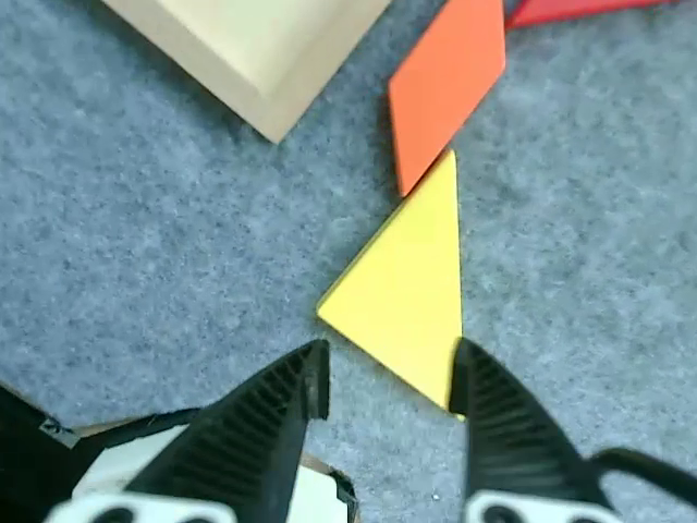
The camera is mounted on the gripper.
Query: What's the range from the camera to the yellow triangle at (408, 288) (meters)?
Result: 0.162 m.
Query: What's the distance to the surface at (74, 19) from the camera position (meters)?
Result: 0.143 m.
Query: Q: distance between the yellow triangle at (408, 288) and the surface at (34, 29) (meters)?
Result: 0.137 m.
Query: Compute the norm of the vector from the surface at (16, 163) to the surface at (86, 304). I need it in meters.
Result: 0.049 m.
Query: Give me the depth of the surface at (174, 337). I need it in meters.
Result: 0.171 m.
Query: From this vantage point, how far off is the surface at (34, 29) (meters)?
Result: 0.143 m.
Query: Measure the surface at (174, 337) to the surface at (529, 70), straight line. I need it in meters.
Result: 0.145 m.
